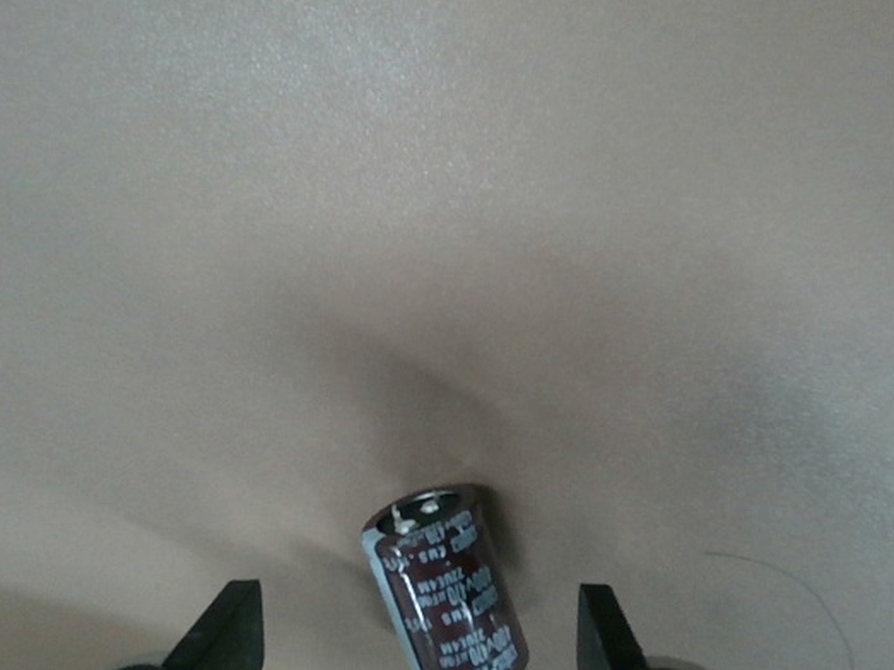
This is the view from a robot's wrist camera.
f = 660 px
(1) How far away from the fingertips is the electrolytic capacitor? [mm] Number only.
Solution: 19
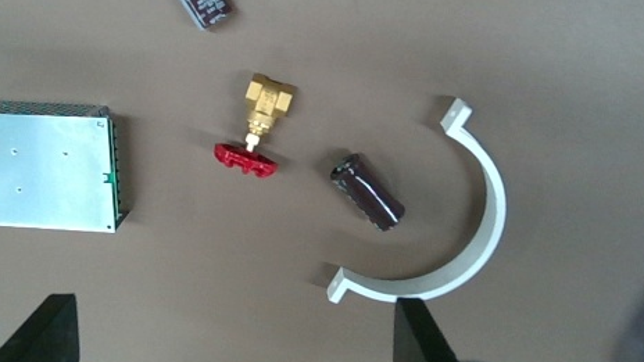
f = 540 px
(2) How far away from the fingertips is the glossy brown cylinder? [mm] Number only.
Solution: 273
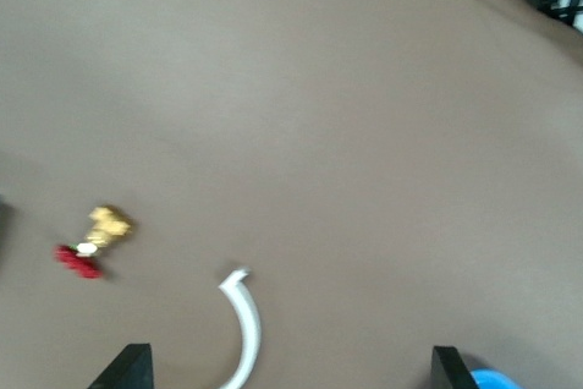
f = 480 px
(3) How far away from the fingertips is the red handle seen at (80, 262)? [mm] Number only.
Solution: 393
